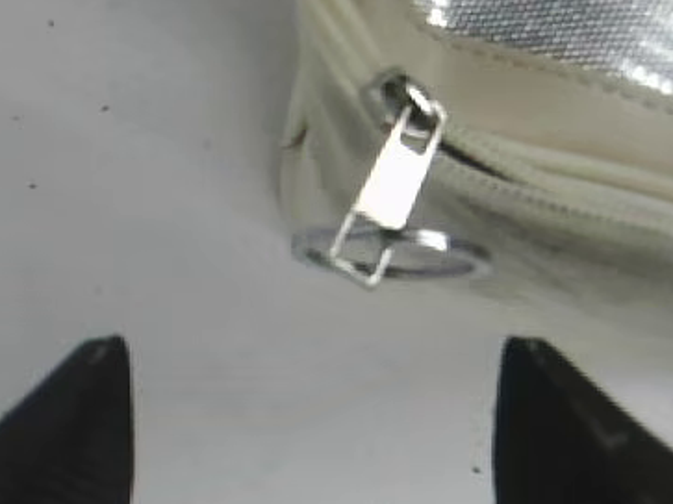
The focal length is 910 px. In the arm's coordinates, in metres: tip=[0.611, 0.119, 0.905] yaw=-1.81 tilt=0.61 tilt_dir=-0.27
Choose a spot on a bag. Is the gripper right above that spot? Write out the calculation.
Bag: at (590, 82)
Where the gripper would land: (287, 389)
Gap right in the image ≈ 0.045 m
Gap up in the image ≈ 0.048 m
Image right, in the arm's axes = (cos(yaw), sin(yaw)) = (cos(-1.81), sin(-1.81)) = (-0.237, -0.972)
Image up, in the arm's axes = (-sin(yaw), cos(yaw)) = (0.972, -0.237)
Move = gap right · image right + gap up · image up = 0.045 · (-0.237, -0.972) + 0.048 · (0.972, -0.237) = (0.036, -0.055) m
New position = tip + move = (0.611, 0.119) + (0.036, -0.055) = (0.647, 0.064) m
Length of the move = √(0.036² + (-0.055)²) = 0.066 m
Lined up (within 0.02 m)? 0.066 ≥ 0.02, so no
